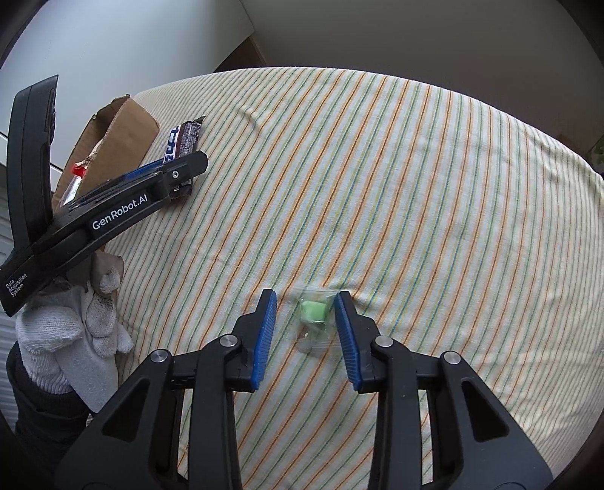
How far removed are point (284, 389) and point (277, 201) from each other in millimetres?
141

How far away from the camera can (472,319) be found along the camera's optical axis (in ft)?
0.388

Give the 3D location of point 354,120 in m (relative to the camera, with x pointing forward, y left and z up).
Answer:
(0.181, -0.045, 0.102)

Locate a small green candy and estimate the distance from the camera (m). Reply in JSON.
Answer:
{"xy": [312, 312], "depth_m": 0.144}

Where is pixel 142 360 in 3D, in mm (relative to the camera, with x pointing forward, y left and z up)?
(173, 166, -127)

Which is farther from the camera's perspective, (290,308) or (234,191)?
(234,191)

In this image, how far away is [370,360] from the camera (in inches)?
2.65

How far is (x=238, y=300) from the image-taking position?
165 millimetres

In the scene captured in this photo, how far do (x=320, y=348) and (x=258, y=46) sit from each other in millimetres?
887

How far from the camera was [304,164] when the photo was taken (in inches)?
7.14

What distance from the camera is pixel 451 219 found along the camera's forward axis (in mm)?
140

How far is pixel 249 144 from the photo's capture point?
8.02 inches

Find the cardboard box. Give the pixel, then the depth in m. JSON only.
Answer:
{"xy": [120, 132], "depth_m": 0.192}

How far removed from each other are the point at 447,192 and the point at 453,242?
39mm

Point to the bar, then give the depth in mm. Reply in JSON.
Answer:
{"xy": [181, 144], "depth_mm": 199}

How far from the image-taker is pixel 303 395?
0.437 feet

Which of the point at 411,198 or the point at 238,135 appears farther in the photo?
the point at 238,135

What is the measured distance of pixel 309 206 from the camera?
6.70 inches

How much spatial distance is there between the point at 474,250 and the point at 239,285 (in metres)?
0.174

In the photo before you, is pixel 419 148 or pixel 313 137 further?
pixel 313 137
